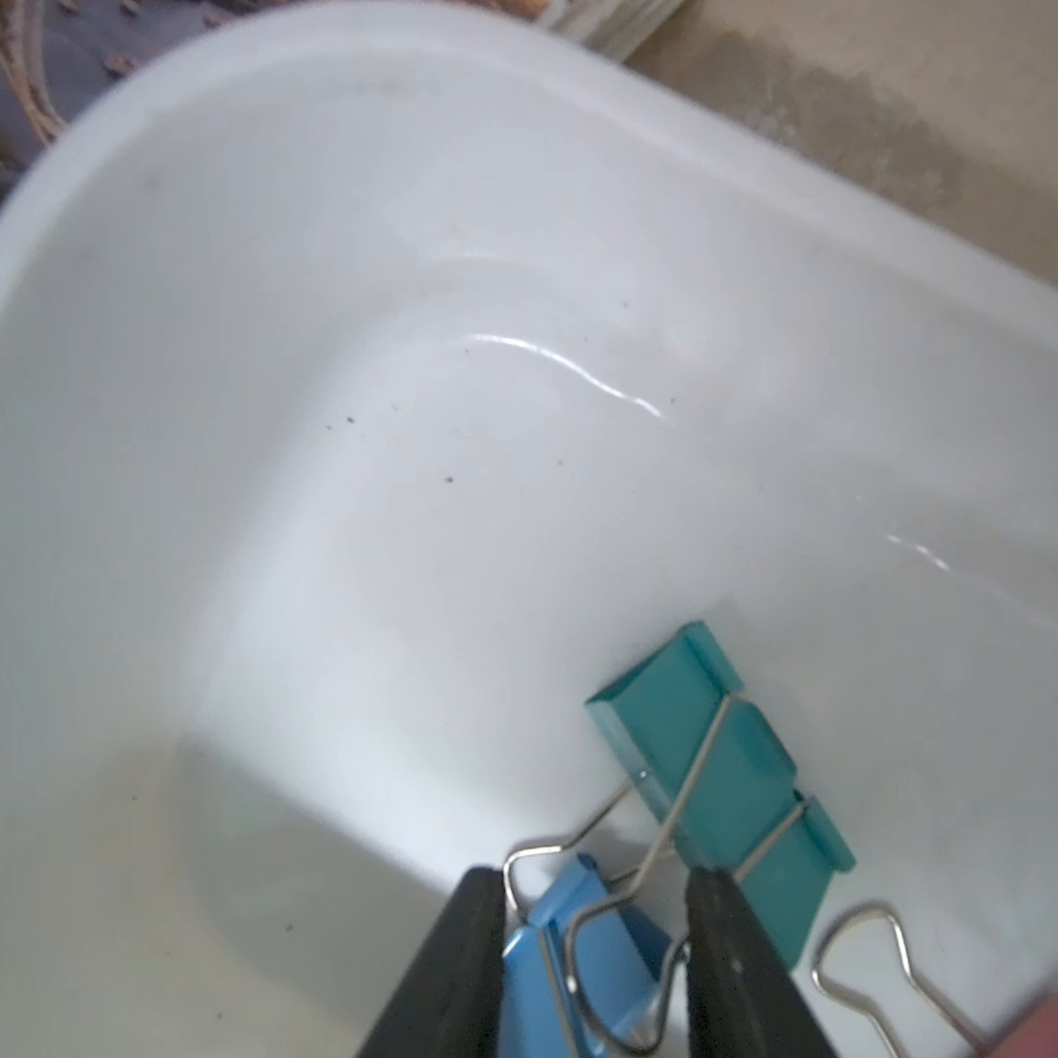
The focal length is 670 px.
[request] I'm about to grab the blue clip at (756, 829). How wide is it? No need to be exact.
[reply] 0.03 meters
